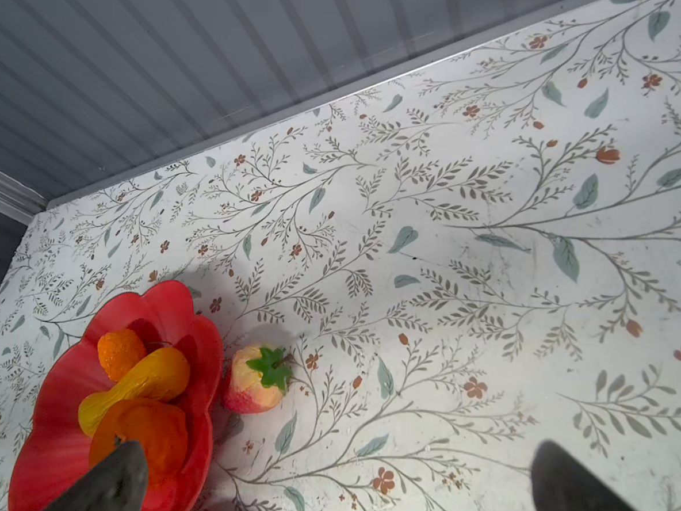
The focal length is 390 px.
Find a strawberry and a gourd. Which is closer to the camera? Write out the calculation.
Strawberry: pixel (258, 377), depth ~ 30.8 cm
Gourd: pixel (159, 377), depth ~ 36.5 cm
Depths: 30.8 < 36.5
Closer to the camera: strawberry
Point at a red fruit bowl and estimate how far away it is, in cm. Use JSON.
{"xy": [51, 463], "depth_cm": 38.5}
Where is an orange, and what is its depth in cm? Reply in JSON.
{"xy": [120, 348], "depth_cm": 39.0}
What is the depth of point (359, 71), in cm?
51.1
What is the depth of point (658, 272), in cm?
25.9
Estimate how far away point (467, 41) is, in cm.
44.9
